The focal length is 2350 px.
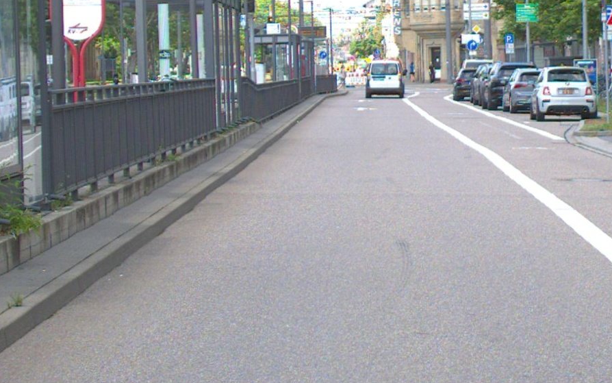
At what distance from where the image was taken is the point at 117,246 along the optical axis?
18.3m

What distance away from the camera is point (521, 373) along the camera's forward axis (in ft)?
38.7

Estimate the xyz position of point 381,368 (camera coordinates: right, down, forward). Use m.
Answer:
(0.39, 0.90, 12.00)

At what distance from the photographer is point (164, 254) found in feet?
62.6

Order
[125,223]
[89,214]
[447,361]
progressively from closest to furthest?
[447,361] → [89,214] → [125,223]

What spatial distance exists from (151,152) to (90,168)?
16.1 ft

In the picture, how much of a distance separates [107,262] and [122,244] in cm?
129

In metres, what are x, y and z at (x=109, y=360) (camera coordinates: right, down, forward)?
(-1.02, 0.87, 12.29)

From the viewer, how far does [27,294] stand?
14.4m

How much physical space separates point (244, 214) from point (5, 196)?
8109mm

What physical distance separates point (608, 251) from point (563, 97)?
43.9 metres

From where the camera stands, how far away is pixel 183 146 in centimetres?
2837

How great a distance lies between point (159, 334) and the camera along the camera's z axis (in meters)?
13.4

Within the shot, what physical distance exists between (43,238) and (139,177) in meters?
8.37

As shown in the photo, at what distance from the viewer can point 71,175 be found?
1883 cm

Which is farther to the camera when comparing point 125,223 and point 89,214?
point 125,223

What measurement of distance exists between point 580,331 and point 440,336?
0.86 m

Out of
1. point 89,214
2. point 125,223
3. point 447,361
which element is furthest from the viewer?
point 125,223

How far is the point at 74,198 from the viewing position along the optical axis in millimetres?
18755

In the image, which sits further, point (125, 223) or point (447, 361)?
point (125, 223)

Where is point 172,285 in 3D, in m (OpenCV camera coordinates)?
(-0.93, 0.65, 16.40)

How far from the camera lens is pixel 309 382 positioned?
450 inches
